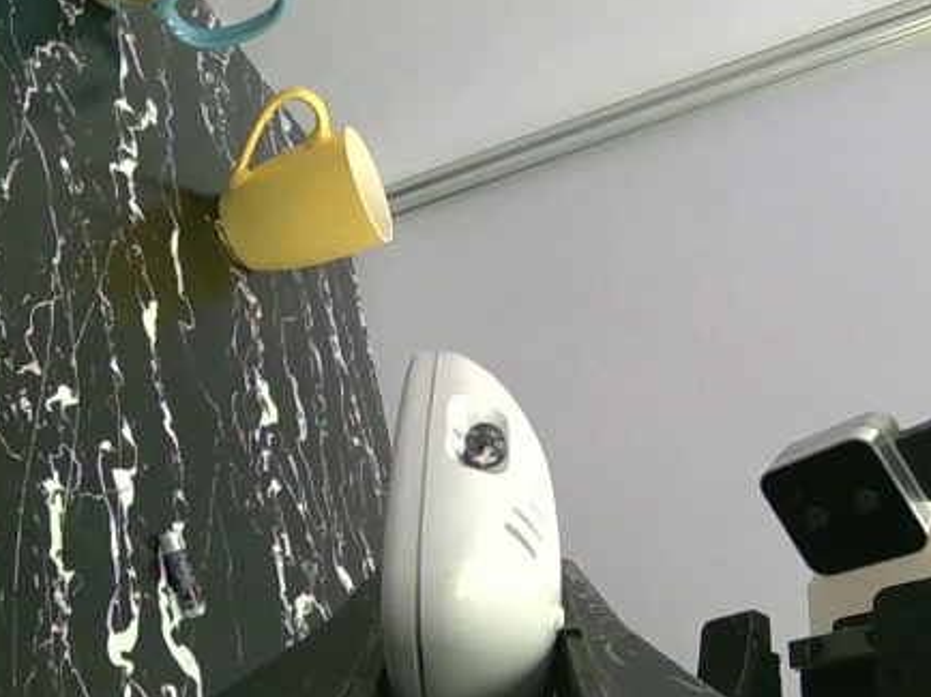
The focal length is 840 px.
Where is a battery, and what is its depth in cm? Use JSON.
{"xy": [179, 571], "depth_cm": 39.9}
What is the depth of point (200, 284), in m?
0.520
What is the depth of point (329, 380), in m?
0.701
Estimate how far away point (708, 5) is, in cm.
79.1
